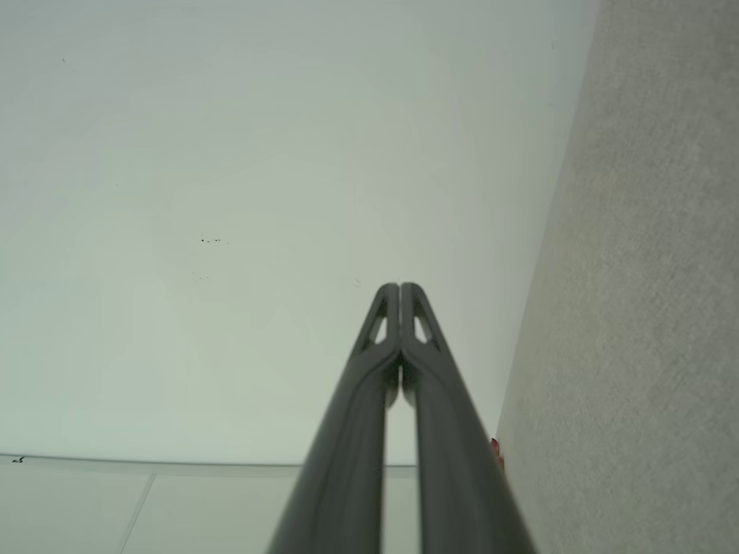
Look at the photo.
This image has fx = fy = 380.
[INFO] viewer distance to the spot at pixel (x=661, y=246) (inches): 7
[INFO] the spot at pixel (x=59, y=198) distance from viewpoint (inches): 24
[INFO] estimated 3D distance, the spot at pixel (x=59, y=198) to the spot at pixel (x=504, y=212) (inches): 27
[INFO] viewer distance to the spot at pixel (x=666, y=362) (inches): 7
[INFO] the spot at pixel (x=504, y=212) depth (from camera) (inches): 23
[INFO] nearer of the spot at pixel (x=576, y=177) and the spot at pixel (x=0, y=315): spot at pixel (x=576, y=177)
